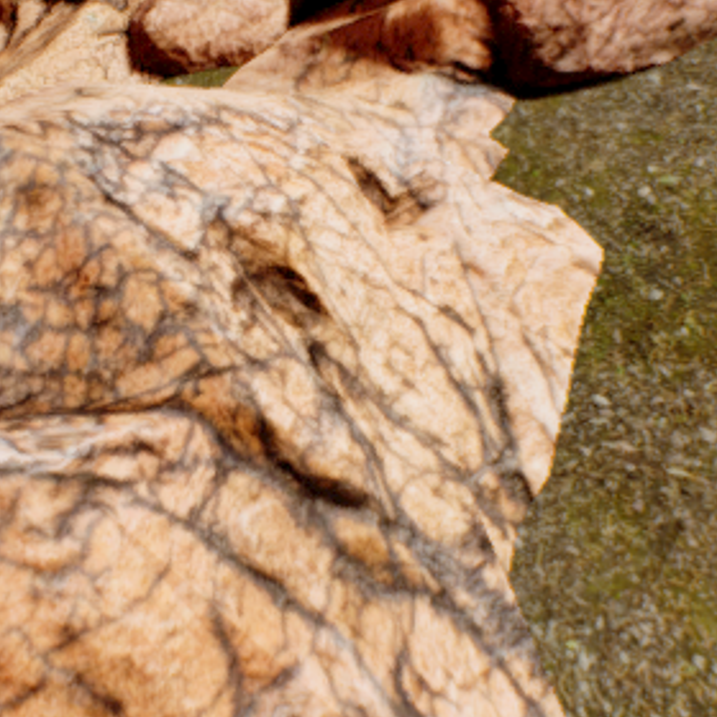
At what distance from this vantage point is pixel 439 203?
5.79m

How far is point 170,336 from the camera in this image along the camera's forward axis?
357 centimetres

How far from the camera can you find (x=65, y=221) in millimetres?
3617

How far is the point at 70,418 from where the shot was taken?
348 centimetres

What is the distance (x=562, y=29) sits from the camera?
667 centimetres

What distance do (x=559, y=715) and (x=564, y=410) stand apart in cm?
173

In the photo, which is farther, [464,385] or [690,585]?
[464,385]

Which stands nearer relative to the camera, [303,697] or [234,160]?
[303,697]

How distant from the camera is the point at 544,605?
472 cm

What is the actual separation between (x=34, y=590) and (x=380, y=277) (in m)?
2.60

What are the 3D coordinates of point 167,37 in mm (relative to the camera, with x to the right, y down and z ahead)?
(-1839, -3122, 7497)

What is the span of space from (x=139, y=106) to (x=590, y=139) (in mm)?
3626

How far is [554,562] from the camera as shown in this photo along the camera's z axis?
15.9ft

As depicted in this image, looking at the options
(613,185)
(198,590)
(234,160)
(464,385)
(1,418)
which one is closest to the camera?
(198,590)

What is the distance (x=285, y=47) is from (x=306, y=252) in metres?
4.00

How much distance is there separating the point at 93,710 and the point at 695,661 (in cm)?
288

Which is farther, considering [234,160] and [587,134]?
[587,134]

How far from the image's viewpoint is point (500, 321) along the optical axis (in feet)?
17.5

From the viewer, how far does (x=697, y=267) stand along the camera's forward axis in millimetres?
5607

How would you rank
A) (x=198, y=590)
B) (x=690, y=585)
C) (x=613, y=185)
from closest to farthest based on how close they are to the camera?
(x=198, y=590)
(x=690, y=585)
(x=613, y=185)

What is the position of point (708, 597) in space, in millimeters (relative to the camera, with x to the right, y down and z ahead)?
(1632, 1139, 4628)

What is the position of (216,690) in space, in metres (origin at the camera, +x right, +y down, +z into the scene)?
(-0.59, 1.30, 3.34)

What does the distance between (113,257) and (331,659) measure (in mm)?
1951
